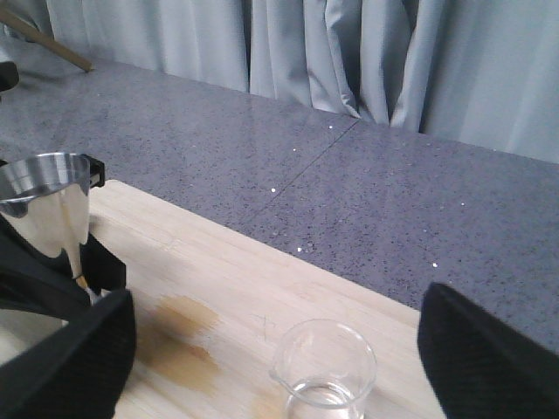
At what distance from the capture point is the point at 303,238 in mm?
408

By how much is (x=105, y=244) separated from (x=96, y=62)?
0.599 meters

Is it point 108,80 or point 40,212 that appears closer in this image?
point 40,212

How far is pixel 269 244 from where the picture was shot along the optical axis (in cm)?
40.1

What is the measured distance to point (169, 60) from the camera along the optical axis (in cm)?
78.8

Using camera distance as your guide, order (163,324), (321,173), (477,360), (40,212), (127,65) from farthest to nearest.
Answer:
(127,65)
(321,173)
(163,324)
(40,212)
(477,360)

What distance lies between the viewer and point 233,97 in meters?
0.700

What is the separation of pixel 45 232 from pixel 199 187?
28.2cm

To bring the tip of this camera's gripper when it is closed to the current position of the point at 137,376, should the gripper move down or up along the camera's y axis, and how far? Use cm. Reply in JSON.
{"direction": "down", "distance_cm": 7.8}

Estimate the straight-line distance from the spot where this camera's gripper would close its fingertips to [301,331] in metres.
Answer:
0.127

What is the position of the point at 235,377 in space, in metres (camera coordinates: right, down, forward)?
(-0.030, 0.110, 0.268)

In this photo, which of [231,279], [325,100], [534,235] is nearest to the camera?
[231,279]

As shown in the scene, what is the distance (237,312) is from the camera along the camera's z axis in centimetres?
31.1

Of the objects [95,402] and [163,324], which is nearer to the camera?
[95,402]

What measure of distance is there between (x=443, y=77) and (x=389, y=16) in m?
0.114

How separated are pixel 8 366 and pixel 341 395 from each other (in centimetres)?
19.6

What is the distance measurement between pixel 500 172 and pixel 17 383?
537 millimetres

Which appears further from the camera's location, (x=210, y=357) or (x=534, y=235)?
(x=534, y=235)

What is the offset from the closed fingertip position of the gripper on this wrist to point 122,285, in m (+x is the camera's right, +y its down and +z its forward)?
(-0.089, 0.016, 0.121)

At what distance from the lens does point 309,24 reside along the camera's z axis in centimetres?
60.0

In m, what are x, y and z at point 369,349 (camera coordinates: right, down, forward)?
(0.044, 0.075, 0.215)

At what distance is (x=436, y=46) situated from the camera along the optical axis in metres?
0.545

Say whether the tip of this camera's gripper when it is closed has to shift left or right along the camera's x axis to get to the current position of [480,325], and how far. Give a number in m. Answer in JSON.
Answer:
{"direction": "right", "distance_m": 0.041}

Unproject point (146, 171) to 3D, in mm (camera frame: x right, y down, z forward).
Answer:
(-161, -34, 507)

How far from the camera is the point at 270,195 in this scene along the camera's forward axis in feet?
1.540

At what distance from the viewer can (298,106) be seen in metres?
0.674

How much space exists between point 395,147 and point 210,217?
0.883 ft
